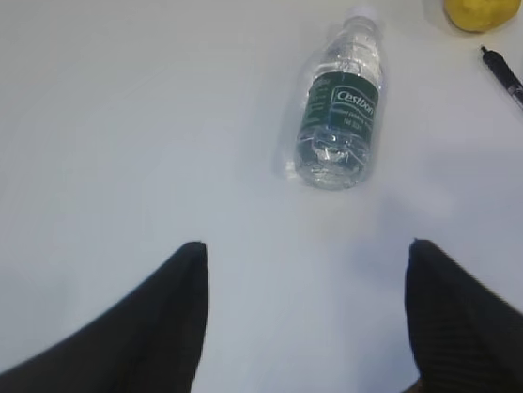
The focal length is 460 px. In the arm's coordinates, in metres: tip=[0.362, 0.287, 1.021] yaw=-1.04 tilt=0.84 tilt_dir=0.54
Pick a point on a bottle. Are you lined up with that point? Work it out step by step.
Bottle: at (340, 117)
Going straight down, the gripper lands at: (302, 350)
Offset right in the image ~ 0.029 m
Offset up in the image ~ 0.165 m
Image right, in the arm's axes = (cos(yaw), sin(yaw)) = (cos(-1.04), sin(-1.04)) = (0.506, -0.862)
Image up, in the arm's axes = (-sin(yaw), cos(yaw)) = (0.862, 0.506)
Move = offset right * image right + offset up * image up = 0.029 * (0.506, -0.862) + 0.165 * (0.862, 0.506) = (0.157, 0.058) m
New position = tip + move = (0.362, 0.287) + (0.157, 0.058) = (0.519, 0.345) m
Distance to move = sqrt(0.157**2 + 0.058**2) = 0.167 m
Lined up (within 0.02 m)? 0.167 >= 0.02, so no
